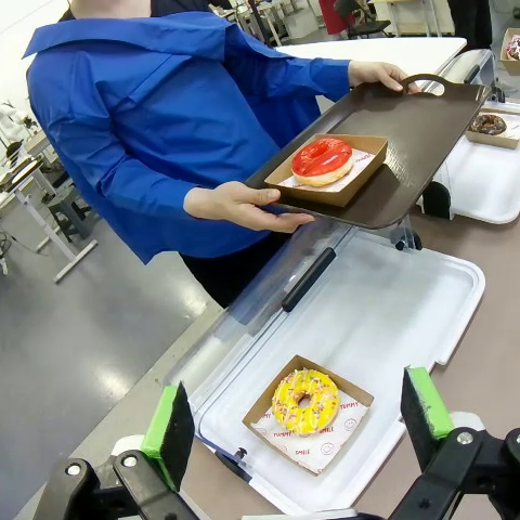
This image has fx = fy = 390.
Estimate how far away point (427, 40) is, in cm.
137.8
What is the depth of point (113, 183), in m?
0.618
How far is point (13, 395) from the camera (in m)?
2.132
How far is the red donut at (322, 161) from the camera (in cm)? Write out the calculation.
Real span ≈ 9.4 cm
Opposite edges: (294, 176), (351, 147)
Span in pixels = √((351 − 294)² + (176 − 147)²) = 64 px
Depth = focal length × real span / span in pixels = 390 × 9.4 / 64 = 57.3 cm
